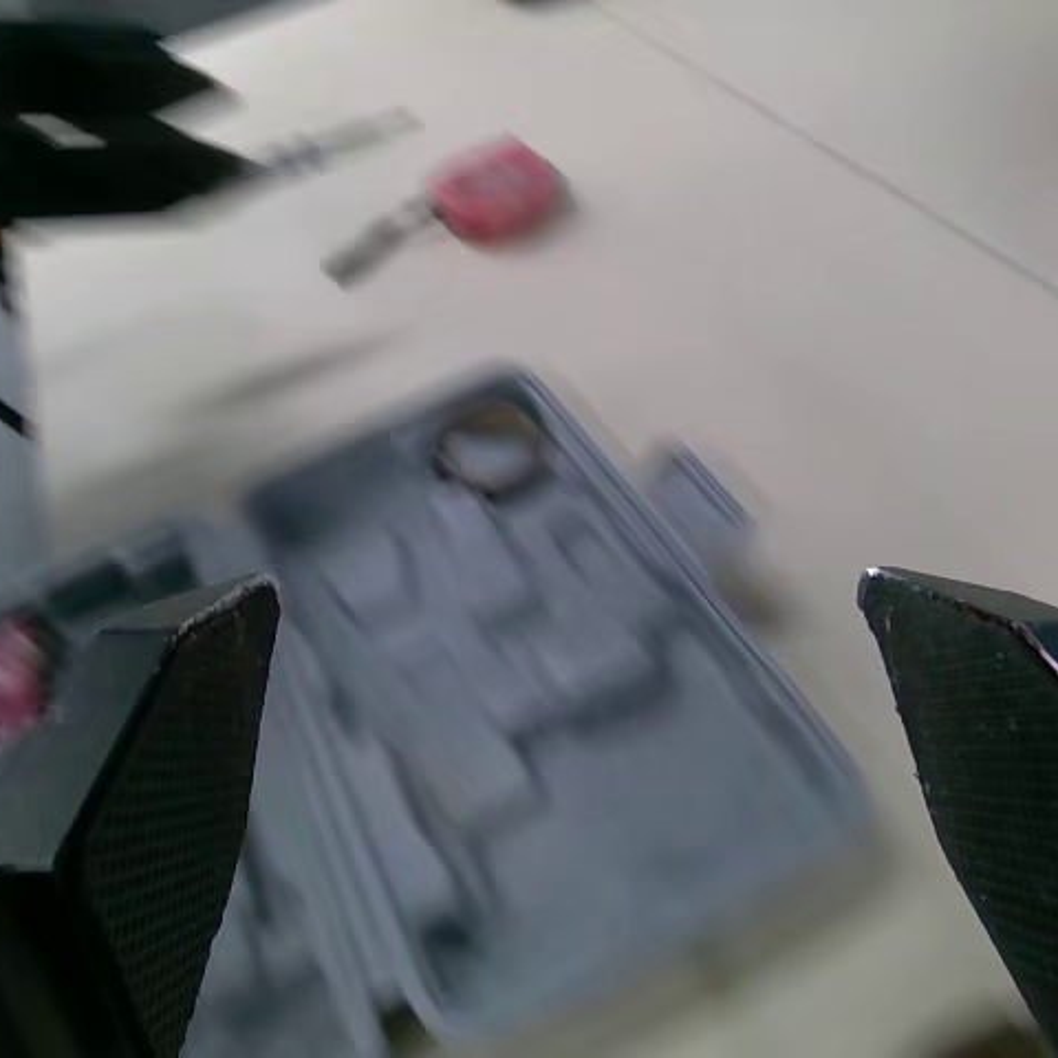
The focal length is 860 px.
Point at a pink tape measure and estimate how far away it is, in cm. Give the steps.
Pixel: (499, 192)
Edge pixels: (331, 256), (556, 170)
Size in pixels = √((556 - 331)² + (256 - 170)²) = 241 px
Actual size ≈ 12.0 cm
Distance = focal length × actual size / size in pixels = 860 × 12.0 / 241 = 42.8 cm
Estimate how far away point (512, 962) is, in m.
0.208
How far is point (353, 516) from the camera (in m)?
0.313
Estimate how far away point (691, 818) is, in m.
0.224
